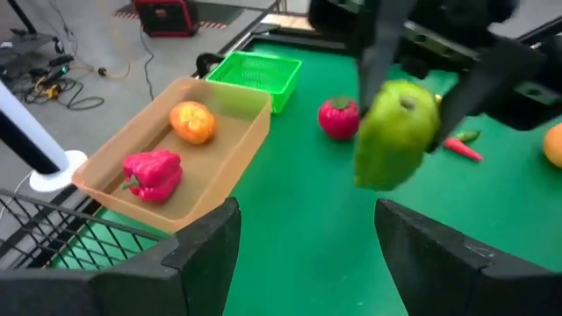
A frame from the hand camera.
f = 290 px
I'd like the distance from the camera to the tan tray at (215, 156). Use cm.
46.3
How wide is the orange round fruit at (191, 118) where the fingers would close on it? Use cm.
7.6
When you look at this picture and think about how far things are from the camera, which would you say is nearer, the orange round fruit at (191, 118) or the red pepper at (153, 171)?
red pepper
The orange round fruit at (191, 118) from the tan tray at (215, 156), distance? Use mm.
70
